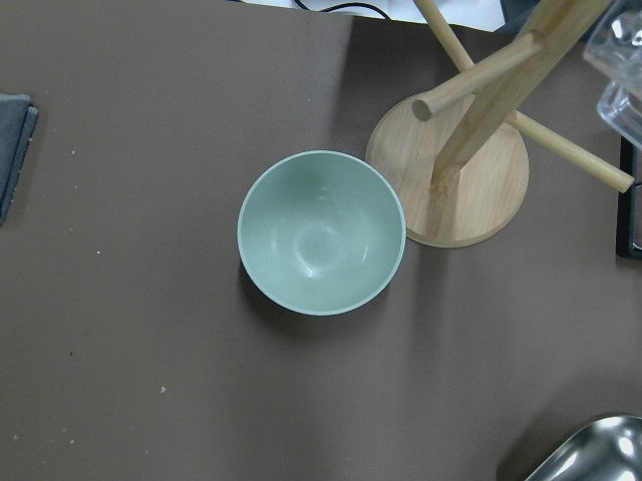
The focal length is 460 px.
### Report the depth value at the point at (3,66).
It's 462 mm away.

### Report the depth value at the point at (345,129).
It's 446 mm away.

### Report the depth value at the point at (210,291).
It's 421 mm away.

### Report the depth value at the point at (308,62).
It's 459 mm away.

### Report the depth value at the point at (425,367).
It's 406 mm away.

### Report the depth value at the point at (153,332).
It's 415 mm away.

